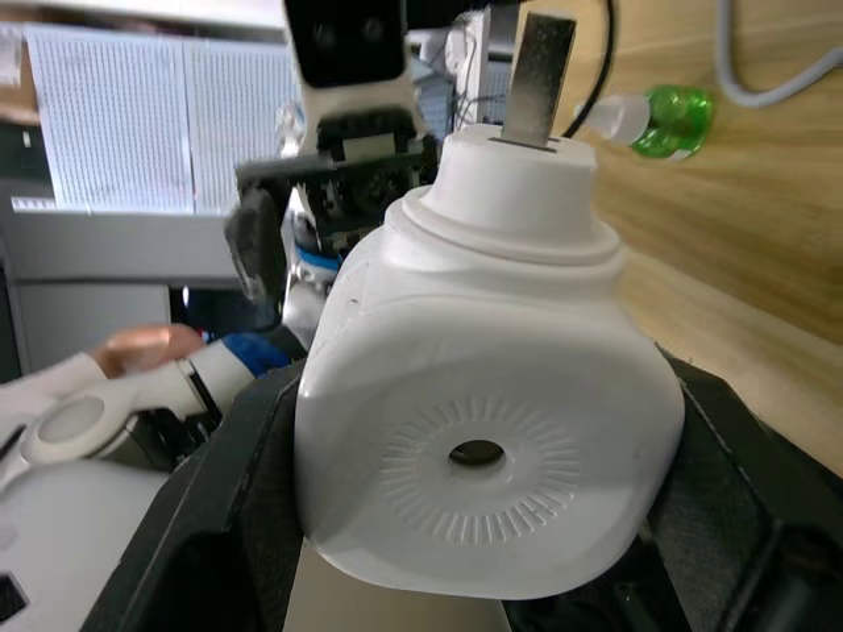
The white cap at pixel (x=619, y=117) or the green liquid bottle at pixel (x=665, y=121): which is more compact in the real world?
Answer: the white cap
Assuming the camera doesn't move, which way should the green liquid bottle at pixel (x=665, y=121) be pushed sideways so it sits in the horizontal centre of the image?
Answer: left
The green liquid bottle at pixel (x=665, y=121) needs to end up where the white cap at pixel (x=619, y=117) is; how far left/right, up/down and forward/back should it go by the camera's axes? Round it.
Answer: left 0.03 meters / up 0.00 meters / back 0.00 meters
